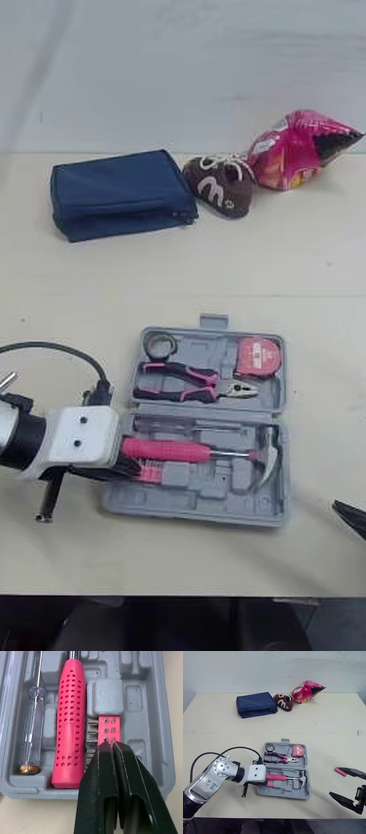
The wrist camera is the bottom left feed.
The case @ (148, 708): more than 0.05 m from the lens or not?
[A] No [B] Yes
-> [B] Yes
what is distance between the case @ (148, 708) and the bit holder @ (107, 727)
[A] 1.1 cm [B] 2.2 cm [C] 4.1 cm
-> [C] 4.1 cm
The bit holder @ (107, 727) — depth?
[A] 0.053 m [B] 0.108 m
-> [B] 0.108 m
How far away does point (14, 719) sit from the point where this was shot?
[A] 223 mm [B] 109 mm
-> [B] 109 mm
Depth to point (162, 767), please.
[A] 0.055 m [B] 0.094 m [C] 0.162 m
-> [B] 0.094 m
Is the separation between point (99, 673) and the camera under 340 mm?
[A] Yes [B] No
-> [A] Yes
